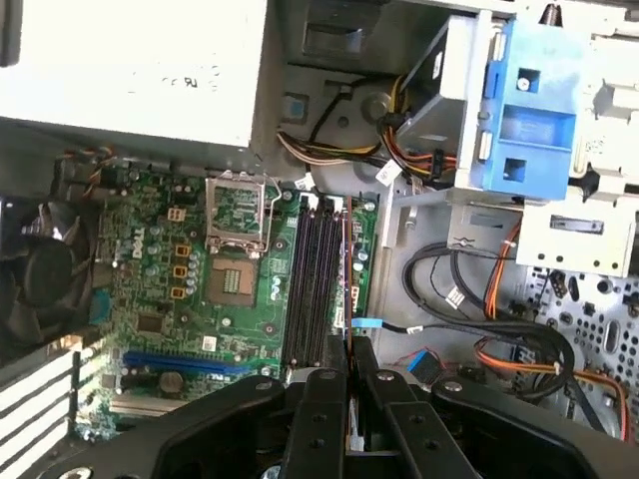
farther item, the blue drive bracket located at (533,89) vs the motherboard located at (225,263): motherboard
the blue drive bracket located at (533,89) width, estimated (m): 0.045
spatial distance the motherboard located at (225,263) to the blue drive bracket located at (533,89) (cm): 25.7
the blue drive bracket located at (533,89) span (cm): 8.2
